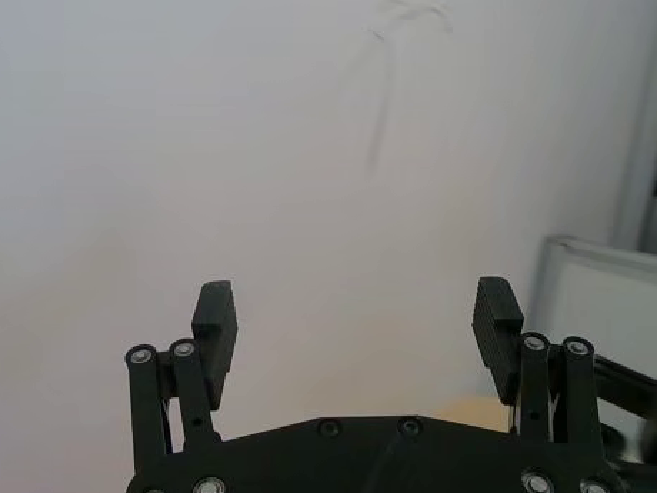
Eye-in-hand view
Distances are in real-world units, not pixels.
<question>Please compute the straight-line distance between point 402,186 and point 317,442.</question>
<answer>14.1 inches.</answer>
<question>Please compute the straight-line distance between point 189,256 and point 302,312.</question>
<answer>4.4 inches.</answer>
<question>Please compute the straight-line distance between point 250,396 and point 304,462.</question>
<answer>12.6 inches.</answer>
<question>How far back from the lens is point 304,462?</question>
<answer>4.6 inches.</answer>
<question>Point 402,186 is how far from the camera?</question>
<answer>18.2 inches.</answer>
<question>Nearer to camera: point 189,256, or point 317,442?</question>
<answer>Point 317,442.</answer>
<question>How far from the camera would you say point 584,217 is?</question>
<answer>29.9 inches.</answer>
